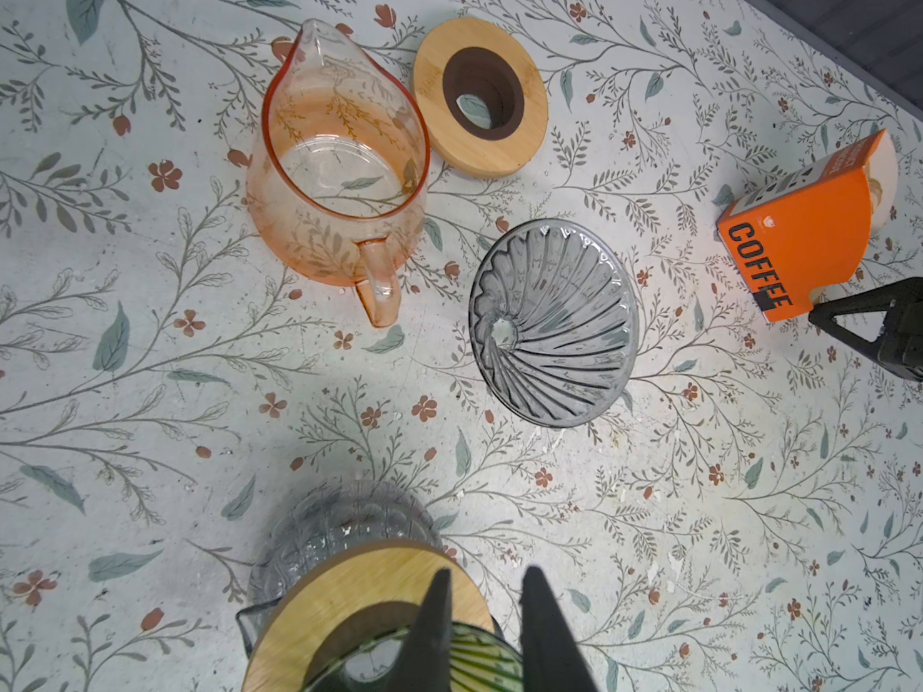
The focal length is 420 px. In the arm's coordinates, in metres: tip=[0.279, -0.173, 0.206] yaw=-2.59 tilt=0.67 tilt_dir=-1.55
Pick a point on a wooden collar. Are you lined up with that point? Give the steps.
Wooden collar: at (302, 632)
Going straight down, the gripper lands at: (369, 467)
Offset right in the image ≈ -0.037 m
Offset up in the image ≈ -0.041 m
Image right, in the arm's axes = (cos(yaw), sin(yaw)) = (cos(-2.59), sin(-2.59)) = (-0.852, -0.524)
Image up, in the arm's axes = (-sin(yaw), cos(yaw)) = (0.524, -0.852)
Move = offset right × image right + offset up × image up = -0.037 × (-0.852, -0.524) + (-0.041) × (0.524, -0.852) = (0.010, 0.054) m
Goal = tip + move = (0.279, -0.173) + (0.010, 0.054) = (0.289, -0.119) m
Length of the move = √(0.010² + 0.054²) = 0.055 m
Lined up (within 0.02 m)? 0.055 ≥ 0.02, so no
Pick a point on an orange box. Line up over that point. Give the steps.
Orange box: at (808, 237)
Going straight down, the gripper lands at: (369, 467)
Offset right in the image ≈ 0.342 m
Offset up in the image ≈ 0.164 m
Image right, in the arm's axes = (cos(yaw), sin(yaw)) = (cos(-2.59), sin(-2.59)) = (-0.852, -0.524)
Image up, in the arm's axes = (-sin(yaw), cos(yaw)) = (0.524, -0.852)
Move = offset right × image right + offset up × image up = 0.342 × (-0.852, -0.524) + 0.164 × (0.524, -0.852) = (-0.205, -0.319) m
Goal = tip + move = (0.279, -0.173) + (-0.205, -0.319) = (0.074, -0.492) m
Length of the move = √((-0.205)² + (-0.319)²) = 0.379 m
Lined up before the move (within 0.02 m)? 0.379 ≥ 0.02, so no
